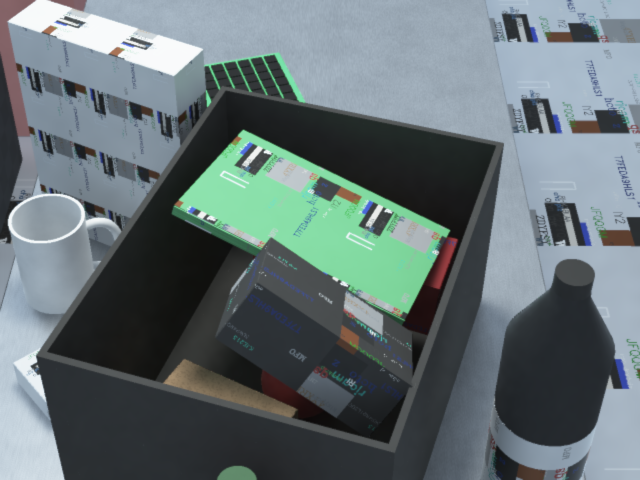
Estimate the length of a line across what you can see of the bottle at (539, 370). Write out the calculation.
Physical span ≈ 8.5 cm
Opposite edges: (500, 364), (607, 382)
Apparent span = sqrt((607 - 500)^2 + (382 - 364)^2) = 109 px
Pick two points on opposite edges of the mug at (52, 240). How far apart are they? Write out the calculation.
Physical span ≈ 10.9 cm
Opposite edges: (22, 285), (79, 203)
Apparent span = sqrt((79 - 22)^2 + (285 - 203)^2) = 100 px
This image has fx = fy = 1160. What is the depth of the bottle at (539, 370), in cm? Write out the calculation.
Depth = focal length * physical span / apparent span = 1160 * 8.5 / 109 = 90.5 cm
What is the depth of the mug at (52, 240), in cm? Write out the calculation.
Depth = focal length * physical span / apparent span = 1160 * 10.9 / 100 = 126.4 cm
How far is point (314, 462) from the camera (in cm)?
90.5
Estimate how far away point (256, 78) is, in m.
1.581
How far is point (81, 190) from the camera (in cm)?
131.4
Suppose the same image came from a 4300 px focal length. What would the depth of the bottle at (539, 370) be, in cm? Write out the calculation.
Depth = focal length * physical span / apparent span = 4300 * 8.5 / 109 = 335.3 cm
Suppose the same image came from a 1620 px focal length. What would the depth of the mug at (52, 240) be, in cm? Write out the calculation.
Depth = focal length * physical span / apparent span = 1620 * 10.9 / 100 = 176.6 cm
